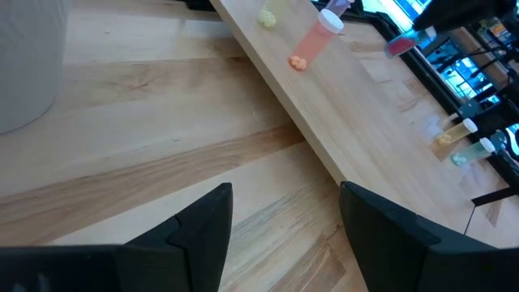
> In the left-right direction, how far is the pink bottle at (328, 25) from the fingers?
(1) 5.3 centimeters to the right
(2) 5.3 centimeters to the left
(1) 5.3 centimeters to the right
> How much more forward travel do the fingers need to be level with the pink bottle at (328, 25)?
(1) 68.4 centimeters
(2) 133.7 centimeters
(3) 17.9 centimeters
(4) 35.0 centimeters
(3) 17.9 centimeters
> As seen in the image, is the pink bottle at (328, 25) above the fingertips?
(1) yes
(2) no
(1) yes
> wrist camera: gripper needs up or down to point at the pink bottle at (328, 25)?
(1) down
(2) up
(2) up
